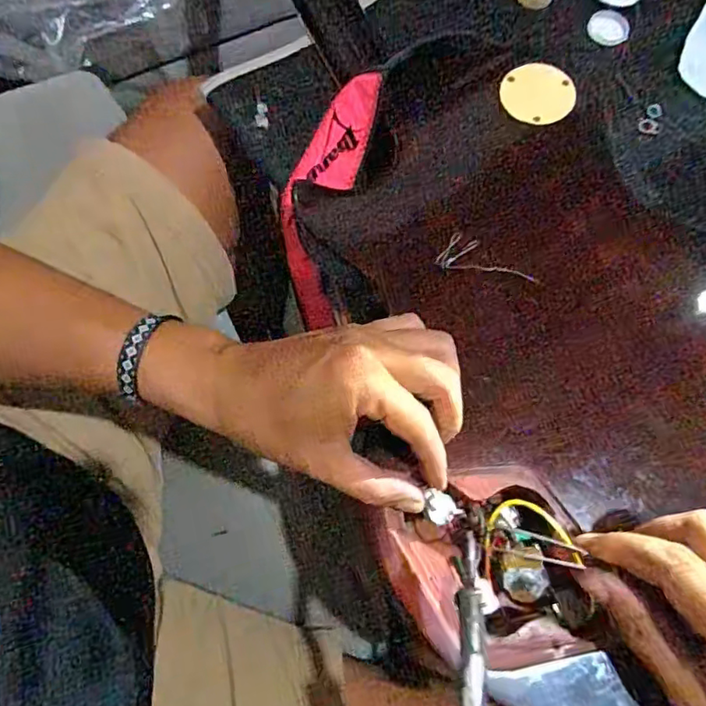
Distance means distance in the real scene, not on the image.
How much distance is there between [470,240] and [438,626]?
35.1 cm

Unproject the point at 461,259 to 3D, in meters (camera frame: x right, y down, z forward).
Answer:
(0.104, -0.089, 0.546)

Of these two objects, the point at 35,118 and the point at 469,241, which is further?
the point at 35,118

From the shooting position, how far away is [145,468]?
0.479m

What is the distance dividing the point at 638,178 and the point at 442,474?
35.8 centimetres

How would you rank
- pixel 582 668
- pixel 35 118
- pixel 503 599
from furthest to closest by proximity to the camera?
pixel 35 118 → pixel 503 599 → pixel 582 668

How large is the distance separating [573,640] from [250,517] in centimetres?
29.7

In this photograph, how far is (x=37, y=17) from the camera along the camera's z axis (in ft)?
1.960

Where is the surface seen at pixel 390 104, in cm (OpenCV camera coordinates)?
(3.3, -21.4, 49.1)

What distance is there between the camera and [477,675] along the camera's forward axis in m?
0.234

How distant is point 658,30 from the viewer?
1.631 feet

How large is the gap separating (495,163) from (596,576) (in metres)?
0.373

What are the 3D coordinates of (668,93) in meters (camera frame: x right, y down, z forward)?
(0.268, -0.221, 0.484)

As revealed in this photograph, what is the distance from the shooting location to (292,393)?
274mm

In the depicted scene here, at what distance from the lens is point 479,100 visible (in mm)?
504

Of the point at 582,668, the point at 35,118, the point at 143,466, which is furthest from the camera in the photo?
the point at 35,118

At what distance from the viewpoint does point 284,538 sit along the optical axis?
0.508m

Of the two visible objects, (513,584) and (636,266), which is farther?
(636,266)

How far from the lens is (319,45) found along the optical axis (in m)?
0.472

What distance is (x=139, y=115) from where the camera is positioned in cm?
48.9

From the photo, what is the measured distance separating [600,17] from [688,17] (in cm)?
8.0

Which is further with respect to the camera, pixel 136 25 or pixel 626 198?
pixel 136 25
